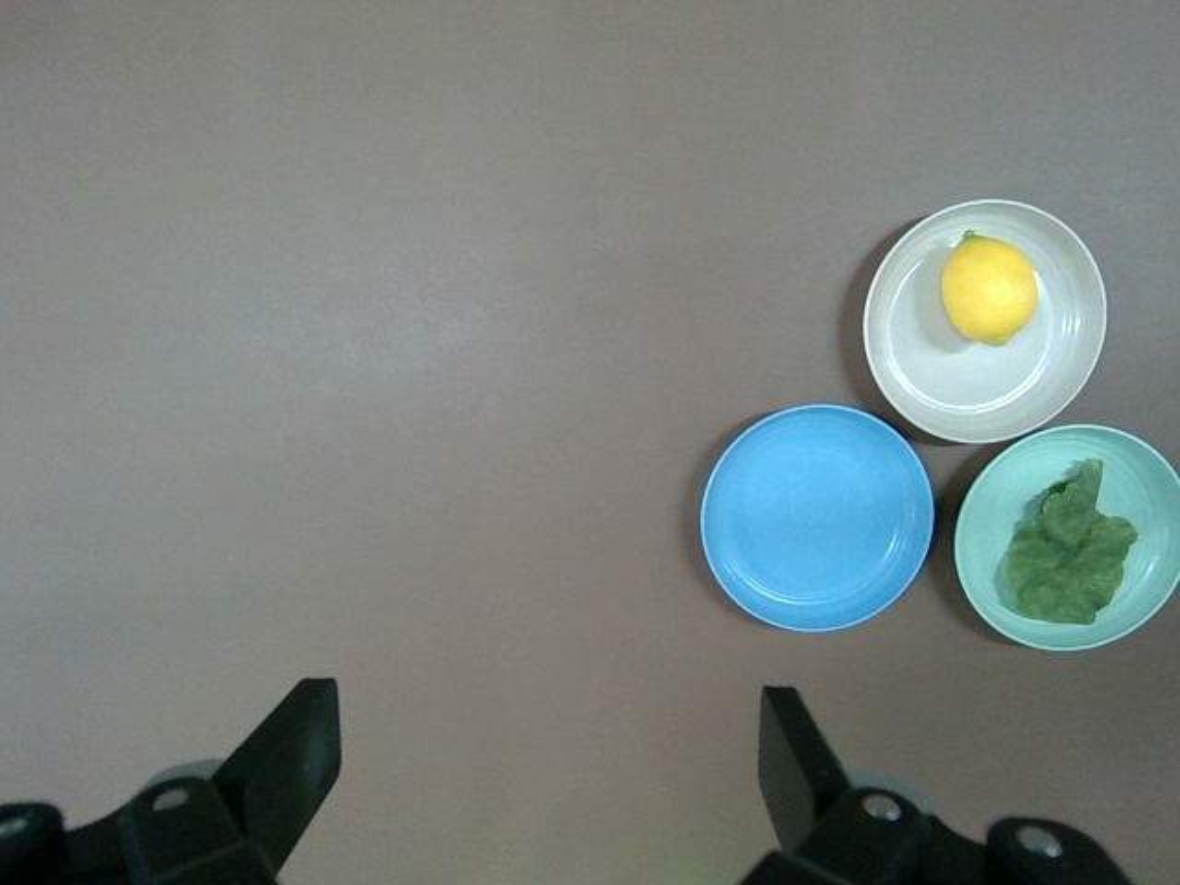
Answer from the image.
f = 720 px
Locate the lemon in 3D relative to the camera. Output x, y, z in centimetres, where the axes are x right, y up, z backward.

(30.2, 12.4, -54.2)

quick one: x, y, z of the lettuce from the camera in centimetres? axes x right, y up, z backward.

(41.3, -9.5, -61.9)

